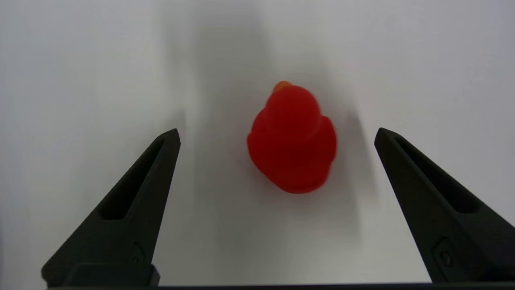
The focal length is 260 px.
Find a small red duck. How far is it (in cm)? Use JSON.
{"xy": [291, 140], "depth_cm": 11.6}
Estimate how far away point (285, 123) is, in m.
0.113
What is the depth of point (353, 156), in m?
0.151
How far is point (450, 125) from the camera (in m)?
0.156
